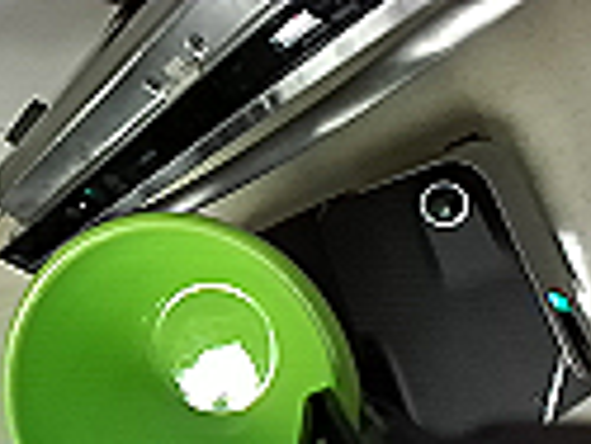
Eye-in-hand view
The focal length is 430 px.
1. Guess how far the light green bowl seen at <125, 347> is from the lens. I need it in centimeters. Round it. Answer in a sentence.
The light green bowl seen at <125, 347> sits about 20 cm away.
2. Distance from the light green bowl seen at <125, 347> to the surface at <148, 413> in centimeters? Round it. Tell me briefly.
Looks like 3 cm.
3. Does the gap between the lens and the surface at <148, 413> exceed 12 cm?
yes
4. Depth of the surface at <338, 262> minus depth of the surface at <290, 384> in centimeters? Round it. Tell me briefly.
Estimated 40 cm.
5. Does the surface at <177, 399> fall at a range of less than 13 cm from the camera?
no
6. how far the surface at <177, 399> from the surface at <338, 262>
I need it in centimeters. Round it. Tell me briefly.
Roughly 41 cm in a straight line.
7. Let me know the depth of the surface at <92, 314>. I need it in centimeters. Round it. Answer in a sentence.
Its depth is about 19 cm.
